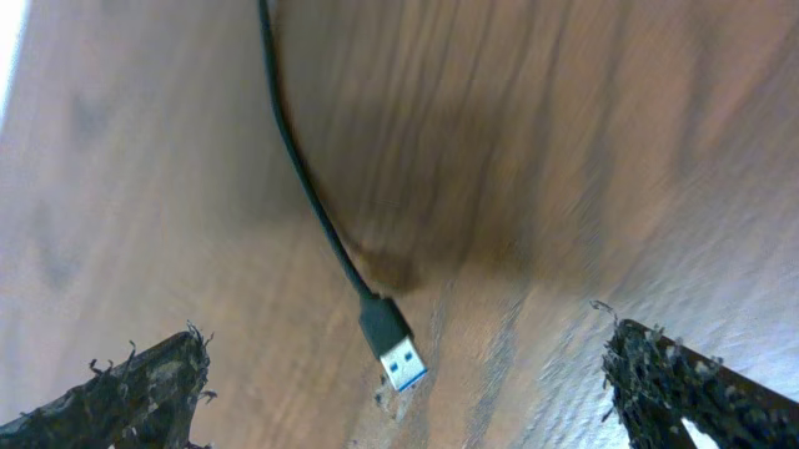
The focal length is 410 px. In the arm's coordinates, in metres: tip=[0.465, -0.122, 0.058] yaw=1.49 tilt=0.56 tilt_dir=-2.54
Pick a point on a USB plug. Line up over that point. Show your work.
USB plug: pixel (387, 331)
Going straight down, the gripper lands at: (459, 312)
Gap right in the picture ≈ -0.023 m
Gap up in the picture ≈ -0.005 m
Picture right, in the arm's axes = (cos(yaw), sin(yaw)) = (cos(1.49), sin(1.49)) = (0.081, 0.997)
Picture up, in the arm's axes = (-sin(yaw), cos(yaw)) = (-0.997, 0.081)
Move = gap right × picture right + gap up × picture up = -0.023 × (0.081, 0.997) + (-0.005) × (-0.997, 0.081) = (0.003, -0.023) m
Goal = tip + move = (0.465, -0.122) + (0.003, -0.023) = (0.468, -0.145) m
Distance to move = √(0.003² + (-0.023)²) = 0.023 m
Lined up before moving (within 0.02 m)? 0.023 ≥ 0.02, so no
